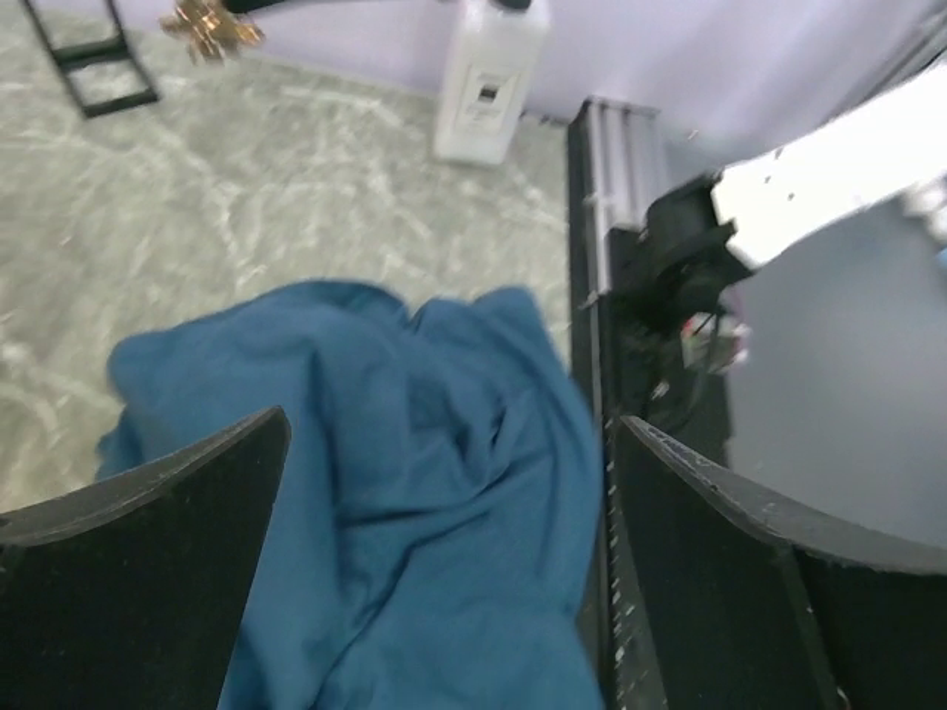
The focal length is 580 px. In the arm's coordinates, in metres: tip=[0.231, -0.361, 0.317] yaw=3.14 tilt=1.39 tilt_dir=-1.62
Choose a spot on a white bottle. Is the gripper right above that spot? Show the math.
White bottle: at (500, 36)
Where the gripper would land: (376, 582)
Gap right in the image ≈ 0.055 m
Gap up in the image ≈ 0.400 m
Image right, in the arm's axes = (cos(yaw), sin(yaw)) = (cos(3.14), sin(3.14)) = (-1.000, 0.002)
Image up, in the arm's axes = (-sin(yaw), cos(yaw)) = (-0.002, -1.000)
Move = gap right × image right + gap up × image up = 0.055 × (-1.000, 0.002) + 0.400 × (-0.002, -1.000) = (-0.056, -0.400) m
Goal = tip + move = (0.231, -0.361) + (-0.056, -0.400) = (0.175, -0.761) m
Length of the move = √((-0.056)² + (-0.400)²) = 0.404 m
Lined up (within 0.02 m)? 0.404 ≥ 0.02, so no
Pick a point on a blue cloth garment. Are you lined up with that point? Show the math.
Blue cloth garment: at (419, 583)
Where the gripper would land: (376, 582)
Gap right in the image ≈ 0.029 m
Gap up in the image ≈ 0.000 m
Image right, in the arm's axes = (cos(yaw), sin(yaw)) = (cos(3.14), sin(3.14)) = (-1.000, 0.002)
Image up, in the arm's axes = (-sin(yaw), cos(yaw)) = (-0.002, -1.000)
Move = gap right × image right + gap up × image up = 0.029 × (-1.000, 0.002) + 0.000 × (-0.002, -1.000) = (-0.029, 0.000) m
Goal = tip + move = (0.231, -0.361) + (-0.029, 0.000) = (0.202, -0.361) m
Length of the move = √((-0.029)² + 0.000²) = 0.029 m
Lined up (within 0.02 m)? 0.029 ≥ 0.02, so no
